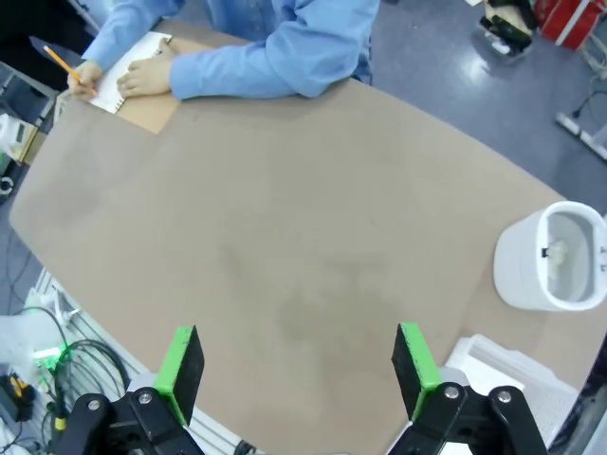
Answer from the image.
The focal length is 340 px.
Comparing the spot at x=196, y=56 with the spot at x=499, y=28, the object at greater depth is the spot at x=499, y=28.
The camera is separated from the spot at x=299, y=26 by 449 mm.
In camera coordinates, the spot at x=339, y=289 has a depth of 491 mm.
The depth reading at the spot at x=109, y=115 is 607 mm.
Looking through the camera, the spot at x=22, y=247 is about 1556 mm away.
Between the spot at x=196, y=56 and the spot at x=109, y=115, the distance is 239 mm.
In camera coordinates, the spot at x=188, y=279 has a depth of 522 mm.
